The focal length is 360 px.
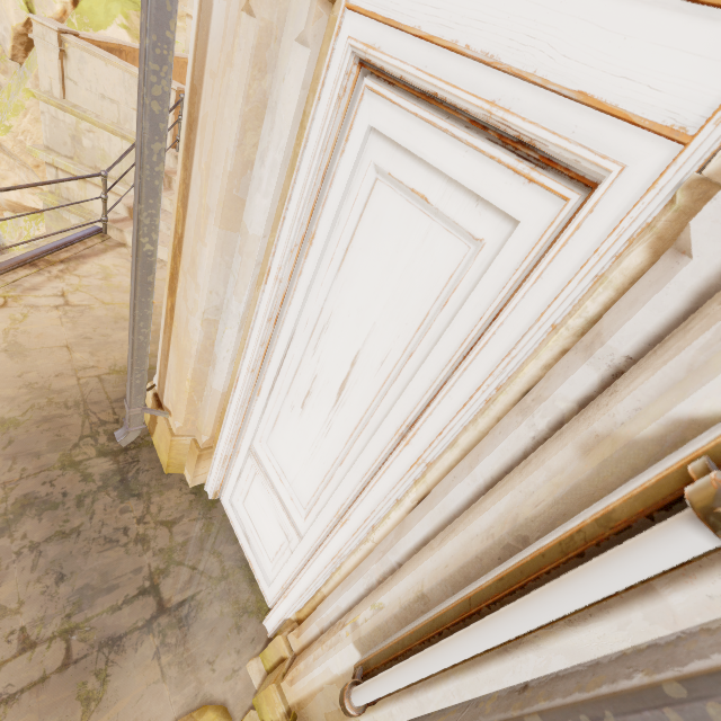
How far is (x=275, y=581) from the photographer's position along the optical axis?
116 inches

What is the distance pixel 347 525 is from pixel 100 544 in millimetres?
2377

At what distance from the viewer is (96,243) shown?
577cm

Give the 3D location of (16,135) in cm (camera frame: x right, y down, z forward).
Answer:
(-1157, -755, 1212)

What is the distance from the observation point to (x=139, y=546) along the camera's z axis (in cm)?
306

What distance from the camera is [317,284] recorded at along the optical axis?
2.04 metres

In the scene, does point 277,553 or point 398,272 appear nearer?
point 398,272

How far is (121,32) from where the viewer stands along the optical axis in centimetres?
1162

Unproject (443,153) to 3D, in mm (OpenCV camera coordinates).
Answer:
(309, -771, 1344)

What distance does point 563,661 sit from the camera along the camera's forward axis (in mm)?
939

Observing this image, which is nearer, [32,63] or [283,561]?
[283,561]

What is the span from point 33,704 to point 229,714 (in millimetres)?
1205

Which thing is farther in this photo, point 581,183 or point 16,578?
point 16,578

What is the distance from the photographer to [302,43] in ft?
5.25

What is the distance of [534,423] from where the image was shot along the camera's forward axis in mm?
1065

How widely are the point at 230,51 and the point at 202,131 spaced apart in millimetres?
463

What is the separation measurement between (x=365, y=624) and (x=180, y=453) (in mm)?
2540

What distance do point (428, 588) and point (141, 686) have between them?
2577 mm

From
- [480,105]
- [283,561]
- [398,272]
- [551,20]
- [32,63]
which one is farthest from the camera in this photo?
[32,63]

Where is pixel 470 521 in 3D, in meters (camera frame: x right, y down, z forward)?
(0.36, 0.52, 1.17)

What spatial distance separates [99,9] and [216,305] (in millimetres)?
15941

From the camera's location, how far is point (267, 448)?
2.82 m

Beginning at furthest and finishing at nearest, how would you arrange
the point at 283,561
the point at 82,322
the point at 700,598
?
the point at 82,322 > the point at 283,561 > the point at 700,598
